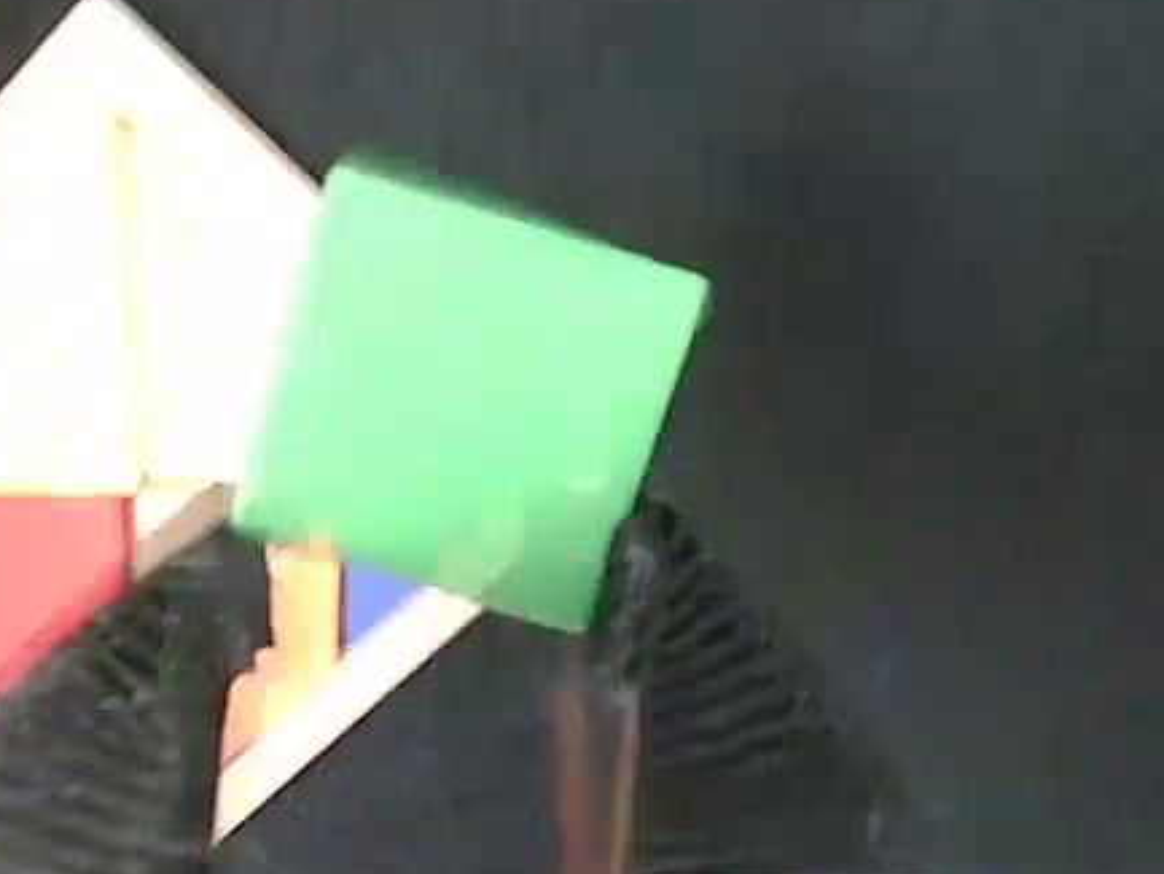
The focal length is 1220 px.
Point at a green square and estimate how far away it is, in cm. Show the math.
Location: (482, 361)
Edge pixels: (286, 337), (650, 451)
Span in the image = √((650 − 286)² + (451 − 337)²) = 381 px
Physical span ≈ 3.9 cm
Depth = focal length × physical span ÷ span in the image = 1220 × 3.9 ÷ 381 = 12.5 cm
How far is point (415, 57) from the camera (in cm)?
19.9
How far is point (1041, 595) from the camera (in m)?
0.23
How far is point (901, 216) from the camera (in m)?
0.21
